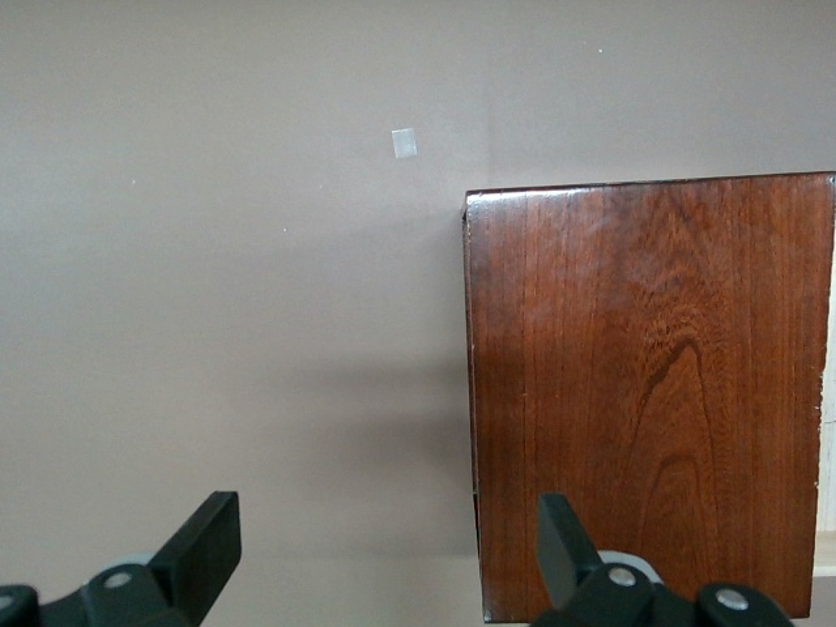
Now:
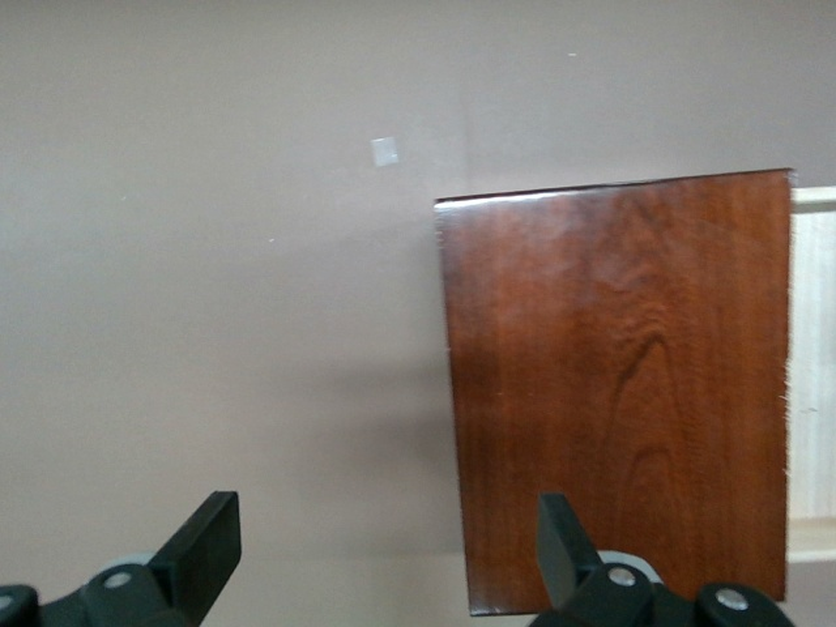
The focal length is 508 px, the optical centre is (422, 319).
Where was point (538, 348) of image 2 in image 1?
[566, 348]
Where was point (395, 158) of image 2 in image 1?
[414, 150]
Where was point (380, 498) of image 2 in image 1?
[387, 497]
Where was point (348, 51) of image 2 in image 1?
[370, 39]
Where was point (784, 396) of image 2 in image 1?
[818, 406]
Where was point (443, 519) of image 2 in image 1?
[450, 521]
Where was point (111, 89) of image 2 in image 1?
[125, 69]
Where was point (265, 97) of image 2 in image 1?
[284, 83]
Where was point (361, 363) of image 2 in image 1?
[372, 359]
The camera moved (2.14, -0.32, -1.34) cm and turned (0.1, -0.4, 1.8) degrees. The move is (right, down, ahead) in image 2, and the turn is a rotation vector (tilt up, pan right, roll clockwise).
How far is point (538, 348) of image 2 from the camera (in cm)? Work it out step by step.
In image 1: (566, 348)
Lens distortion: small
Corrected for the turn = (566, 348) rotated by (-0.1, 0.4, -1.8) degrees = (571, 344)
Parallax in x = 571 - 538 = 33 px
Pixels from centre = 571 - 422 = 149 px
Depth = (focal length * move right - pixels from centre * move ahead) / parallax = (508 * 2.14 - 149 * (-1.34)) / 33 = (1087.12 - (-199.66)) / 33 = 1286.78 / 33 = 39.0 cm
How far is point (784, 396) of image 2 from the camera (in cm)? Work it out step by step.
In image 1: (818, 406)
Lens distortion: small
Corrected for the turn = (818, 406) rotated by (-0.1, 0.4, -1.8) degrees = (826, 395)
Parallax in x = 826 - 784 = 42 px
Pixels from centre = 826 - 422 = 404 px
Depth = (focal length * move right - pixels from centre * move ahead) / parallax = (508 * 2.14 - 404 * (-1.34)) / 42 = (1087.12 - (-541.36)) / 42 = 1628.48 / 42 = 38.8 cm
